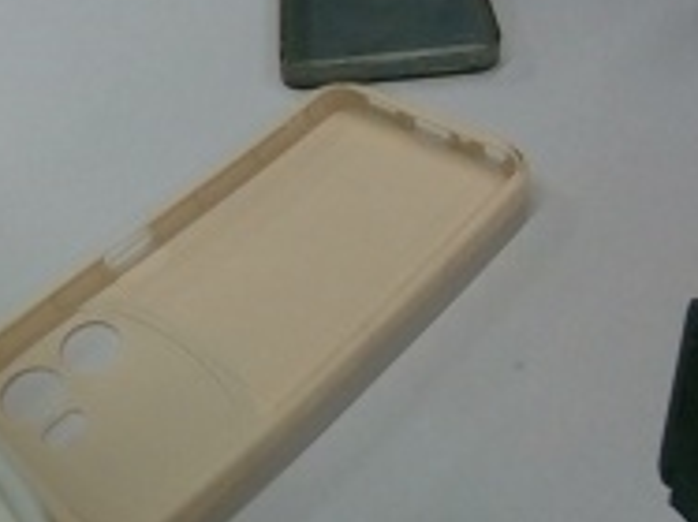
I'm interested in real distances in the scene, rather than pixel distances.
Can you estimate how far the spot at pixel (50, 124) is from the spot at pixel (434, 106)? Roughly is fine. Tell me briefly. About 14 cm.
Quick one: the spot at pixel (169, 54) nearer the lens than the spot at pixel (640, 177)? nope
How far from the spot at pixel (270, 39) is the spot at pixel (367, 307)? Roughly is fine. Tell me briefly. 15 cm
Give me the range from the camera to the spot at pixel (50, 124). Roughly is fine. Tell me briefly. 29 cm from the camera.
